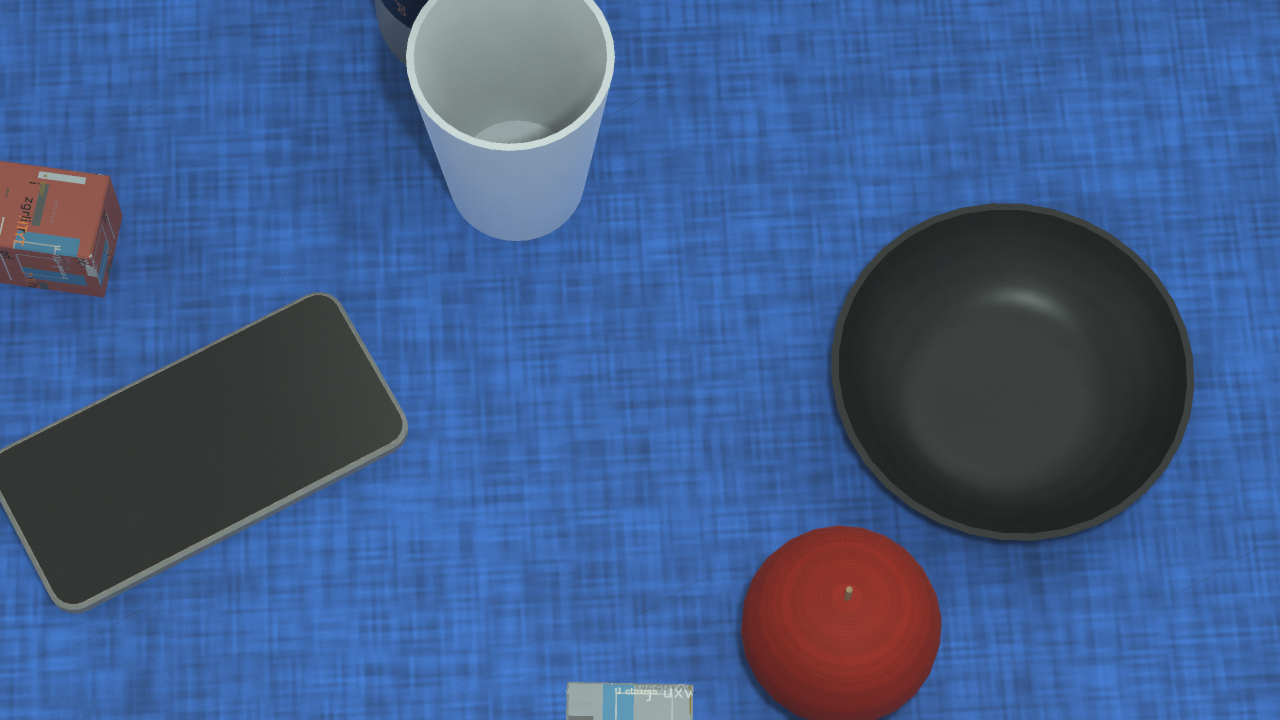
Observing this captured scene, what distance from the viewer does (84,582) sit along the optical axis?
52.61 inches

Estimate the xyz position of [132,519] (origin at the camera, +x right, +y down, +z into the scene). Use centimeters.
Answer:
(-20.6, 6.5, 134.6)

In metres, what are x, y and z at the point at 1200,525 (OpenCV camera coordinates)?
(0.230, 0.068, 1.360)

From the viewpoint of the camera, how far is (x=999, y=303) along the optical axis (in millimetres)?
1390

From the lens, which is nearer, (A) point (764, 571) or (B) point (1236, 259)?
(A) point (764, 571)

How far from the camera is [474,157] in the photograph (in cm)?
130.8

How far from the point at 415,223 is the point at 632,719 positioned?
0.340 meters

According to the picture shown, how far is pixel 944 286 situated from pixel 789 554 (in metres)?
0.160

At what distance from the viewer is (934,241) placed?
4.519 ft

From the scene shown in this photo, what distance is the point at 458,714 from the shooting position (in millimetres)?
1326

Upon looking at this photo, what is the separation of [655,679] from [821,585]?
9.6 cm

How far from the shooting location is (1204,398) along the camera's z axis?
138.0 centimetres

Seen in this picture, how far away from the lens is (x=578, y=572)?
1349 mm

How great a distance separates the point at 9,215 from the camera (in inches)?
53.52

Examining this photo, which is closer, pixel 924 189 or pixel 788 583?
pixel 788 583

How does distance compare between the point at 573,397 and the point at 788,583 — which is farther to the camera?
the point at 573,397

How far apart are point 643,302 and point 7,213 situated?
265mm
